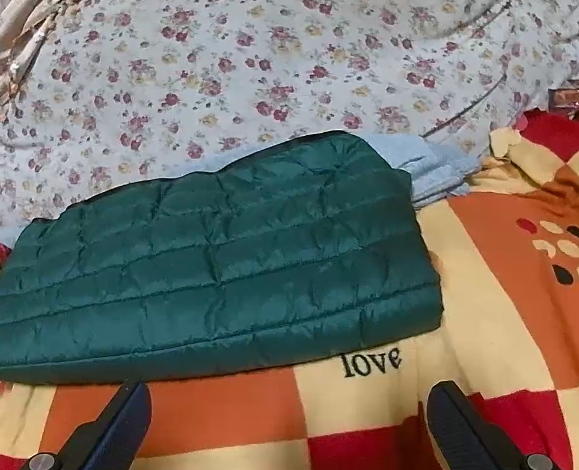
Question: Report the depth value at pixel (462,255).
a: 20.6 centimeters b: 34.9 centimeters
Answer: b

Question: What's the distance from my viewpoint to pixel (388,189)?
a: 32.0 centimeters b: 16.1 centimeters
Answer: a

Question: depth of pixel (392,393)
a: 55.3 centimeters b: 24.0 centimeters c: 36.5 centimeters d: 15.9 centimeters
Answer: b

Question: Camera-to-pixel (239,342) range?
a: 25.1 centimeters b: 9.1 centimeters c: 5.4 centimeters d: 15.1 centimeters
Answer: a

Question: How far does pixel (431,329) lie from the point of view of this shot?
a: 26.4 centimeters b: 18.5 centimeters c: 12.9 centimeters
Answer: a

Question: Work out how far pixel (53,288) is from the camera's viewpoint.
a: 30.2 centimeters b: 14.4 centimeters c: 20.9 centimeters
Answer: a

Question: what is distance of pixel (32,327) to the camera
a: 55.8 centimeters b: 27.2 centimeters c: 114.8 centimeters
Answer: b

